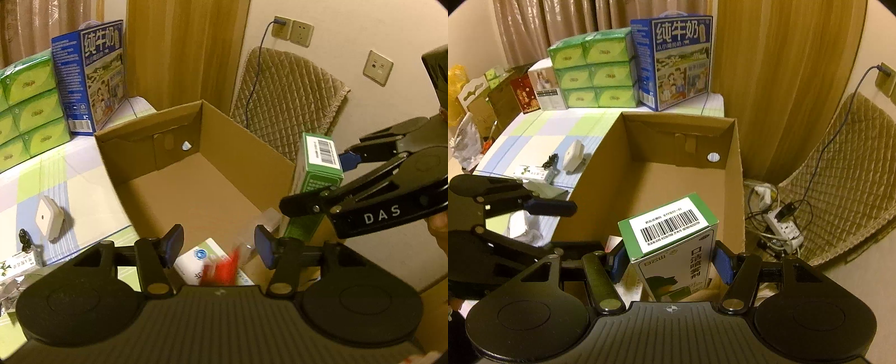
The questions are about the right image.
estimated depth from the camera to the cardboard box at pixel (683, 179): 42 cm
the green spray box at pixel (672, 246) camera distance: 10 cm
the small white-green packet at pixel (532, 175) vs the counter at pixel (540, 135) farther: the counter
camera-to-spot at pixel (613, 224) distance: 36 cm
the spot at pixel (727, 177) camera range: 38 cm
